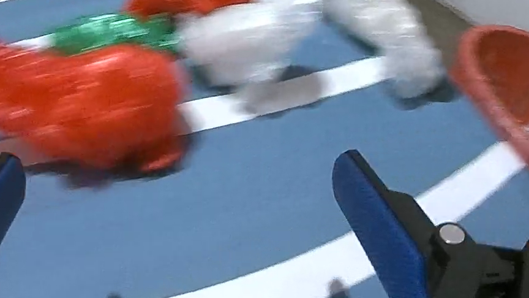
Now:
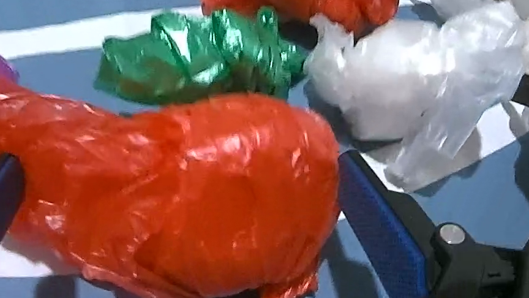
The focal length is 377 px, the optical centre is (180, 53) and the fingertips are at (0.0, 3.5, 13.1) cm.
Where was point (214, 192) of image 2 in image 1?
[92, 89]
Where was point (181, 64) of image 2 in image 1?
[90, 39]
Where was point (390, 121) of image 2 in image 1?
[230, 67]
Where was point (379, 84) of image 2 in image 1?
[217, 42]
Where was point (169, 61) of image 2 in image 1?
[84, 37]
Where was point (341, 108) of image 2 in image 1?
[200, 65]
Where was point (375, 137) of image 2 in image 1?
[225, 82]
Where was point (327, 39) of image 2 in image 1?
[188, 23]
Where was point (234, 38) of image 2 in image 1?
[124, 24]
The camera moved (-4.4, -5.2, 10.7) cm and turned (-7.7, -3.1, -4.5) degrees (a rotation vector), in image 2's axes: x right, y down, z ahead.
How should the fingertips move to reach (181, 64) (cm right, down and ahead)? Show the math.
Match in image 1: (90, 39)
Lens distortion: small
Without the rotation = (90, 39) rotated by (7.7, 3.1, 4.5) degrees = (113, -18)
Parallax in y = -18 − 64 = -82 px
Pixels from centre = -18 − 53 = -71 px
Depth = (focal length × move down − pixels from centre × move ahead) / parallax = (377 × (-5.2) − (-71) × 10.7) / (-82) = (-1960.4 − (-759.7)) / (-82) = -1200.7 / (-82) = 14.6 cm
Right of the camera = (x − centre x) × depth / focal length = (181 − 180) × 14.6 / 377 = 0.0 cm
Down from the camera = (y − centre y) × depth / focal length = (64 − 53) × 14.6 / 377 = 0.4 cm
From the fingertips = (right, down, depth) − fingertips = (0.0, 0.4, 14.6) − (0.0, 3.5, 13.1) = (0.0, -3.1, 1.5) cm
Between the fingers? no
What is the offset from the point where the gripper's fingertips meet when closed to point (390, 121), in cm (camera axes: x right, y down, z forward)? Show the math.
Match in image 1: (230, 67)
Lens distortion: too large to triangulate
Estimated depth ≈ 14.3 cm
Right of the camera ≈ 9.1 cm
Down from the camera ≈ 2.9 cm
From the fingertips = (right, down, depth) − fingertips = (9.1, 2.9, 14.3) − (0.0, 3.5, 13.1) = (9.1, -0.6, 1.2) cm
Between the fingers? no
